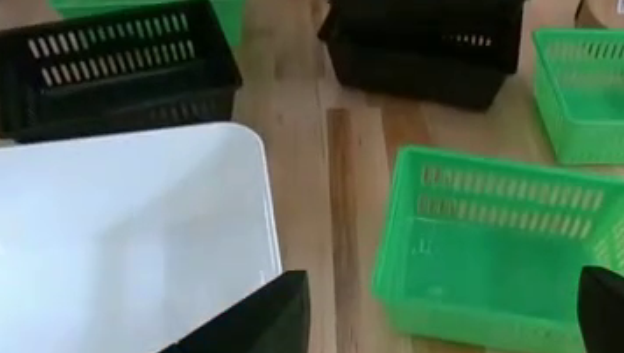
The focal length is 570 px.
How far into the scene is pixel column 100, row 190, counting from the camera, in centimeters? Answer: The camera is 34.8 centimeters from pixel column 100, row 190.
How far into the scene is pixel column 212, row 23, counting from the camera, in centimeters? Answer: The camera is 46.1 centimeters from pixel column 212, row 23.
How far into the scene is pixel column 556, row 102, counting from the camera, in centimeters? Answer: The camera is 39.9 centimeters from pixel column 556, row 102.
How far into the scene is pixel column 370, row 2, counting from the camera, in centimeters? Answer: The camera is 42.0 centimeters from pixel column 370, row 2.
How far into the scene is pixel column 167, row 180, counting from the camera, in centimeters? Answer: The camera is 34.9 centimeters from pixel column 167, row 180.
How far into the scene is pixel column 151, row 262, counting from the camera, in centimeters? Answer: The camera is 36.5 centimeters from pixel column 151, row 262.
